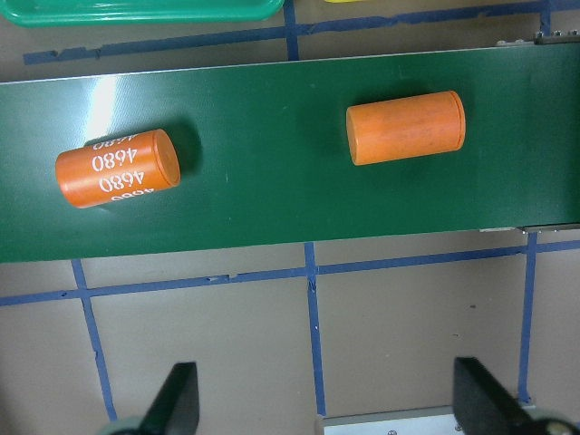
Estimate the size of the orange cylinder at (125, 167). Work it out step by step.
Real span ≈ 9.0 cm
Edge pixels: (58, 183), (176, 156)
Span in pixels = √((176 − 58)² + (183 − 156)²) = 121 px
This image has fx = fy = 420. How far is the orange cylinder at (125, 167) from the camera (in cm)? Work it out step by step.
Distance from the camera = focal length × real span ÷ span in pixels = 420 × 9.0 ÷ 121 = 31.2 cm
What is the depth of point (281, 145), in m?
0.346
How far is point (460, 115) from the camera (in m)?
0.314
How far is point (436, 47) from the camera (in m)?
0.395
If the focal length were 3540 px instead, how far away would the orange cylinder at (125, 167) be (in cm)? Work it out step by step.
Distance from the camera = focal length × real span ÷ span in pixels = 3540 × 9.0 ÷ 121 = 263.3 cm
